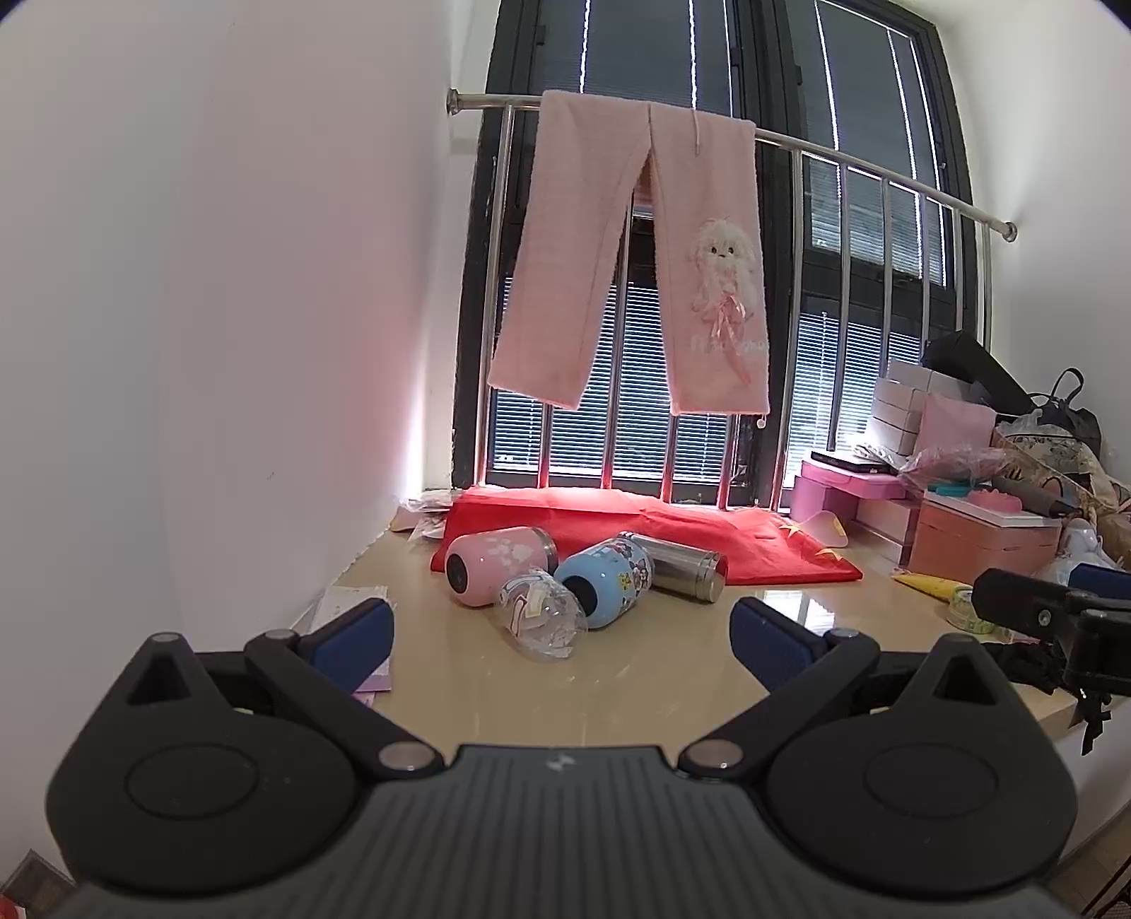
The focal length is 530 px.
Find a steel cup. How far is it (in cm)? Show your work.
Pixel: (683, 566)
Opposite edges: (664, 591), (675, 544)
Size in the image = sqrt((675 - 664)^2 + (591 - 544)^2) = 48 px
True size: about 6.2 cm
Distance from the camera = focal length * true size / size in the image = 530 * 6.2 / 48 = 68.5 cm
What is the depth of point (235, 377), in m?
0.354
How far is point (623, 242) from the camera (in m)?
0.980
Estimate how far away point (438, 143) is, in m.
0.899
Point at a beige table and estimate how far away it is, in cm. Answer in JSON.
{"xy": [635, 678], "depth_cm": 45.3}
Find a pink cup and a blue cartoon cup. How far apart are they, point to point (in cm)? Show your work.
Pink cup: pixel (495, 564), depth: about 56.2 cm
Blue cartoon cup: pixel (606, 581), depth: about 52.4 cm
Offset across the image: about 11.7 cm
Depth offset = 56.2 - 52.4 = 3.8 cm
Distance = sqrt(offset across the image^2 + depth offset^2) = sqrt(11.7^2 + 3.8^2) = 12.3 cm
